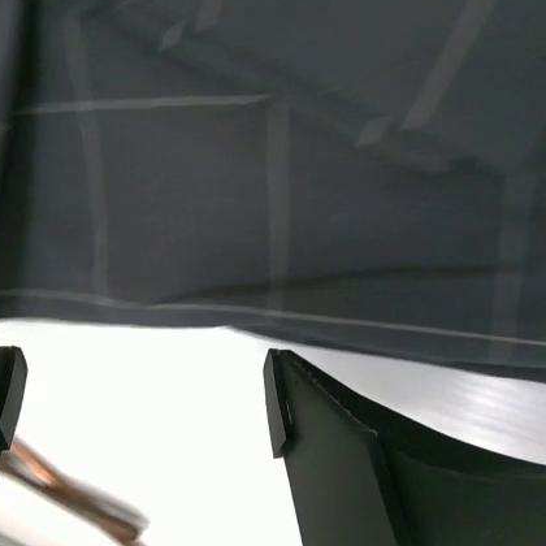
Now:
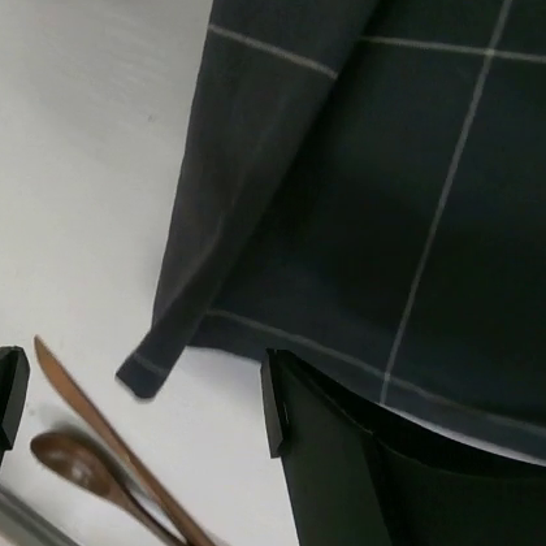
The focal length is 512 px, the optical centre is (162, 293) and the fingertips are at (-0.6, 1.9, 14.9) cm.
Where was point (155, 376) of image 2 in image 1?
out of view
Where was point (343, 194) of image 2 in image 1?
[50, 193]
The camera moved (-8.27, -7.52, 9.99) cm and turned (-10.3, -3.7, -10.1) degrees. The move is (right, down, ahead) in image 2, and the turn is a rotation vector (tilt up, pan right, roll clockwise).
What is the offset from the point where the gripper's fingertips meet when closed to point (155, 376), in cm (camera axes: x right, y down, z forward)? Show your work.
In image 1: out of view, so can't triangulate
Depth ≈ 16.5 cm
Right of the camera = (x − centre x) × depth ÷ focal length = (155 − 162) × 16.5 ÷ 512 = -0.2 cm
Down from the camera = (y − centre y) × depth ÷ focal length = (376 − 293) × 16.5 ÷ 512 = 2.7 cm
From the fingertips = (right, down, depth) − fingertips = (-0.2, 2.7, 16.5) − (-0.6, 1.9, 14.9) = (0.4, 0.8, 1.6) cm
Would the fingertips close on that exact spot? maybe
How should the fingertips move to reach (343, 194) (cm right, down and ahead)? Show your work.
In image 1: (50, 193)
Lens distortion: small
Corrected for the turn = (50, 193) rotated by (10.3, 3.7, 10.1) degrees = (107, 79)
Parallax in x = 107 − 343 = -236 px
Pixels from centre = 107 − 162 = -55 px
Depth = (focal length × move right − pixels from centre × move ahead) ÷ parallax = (512 × (-8.27) − (-55) × 9.99) ÷ (-236) = (-4234.24 − (-549.45)) ÷ (-236) = -3684.79 ÷ (-236) = 15.6 cm
Right of the camera = (x − centre x) × depth ÷ focal length = (343 − 162) × 15.6 ÷ 512 = 5.5 cm
Down from the camera = (y − centre y) × depth ÷ focal length = (194 − 293) × 15.6 ÷ 512 = -3.0 cm
From the fingertips = (right, down, depth) − fingertips = (5.5, -3.0, 15.6) − (-0.6, 1.9, 14.9) = (6.1, -4.9, 0.7) cm
Would the fingertips close on that exact spot? no
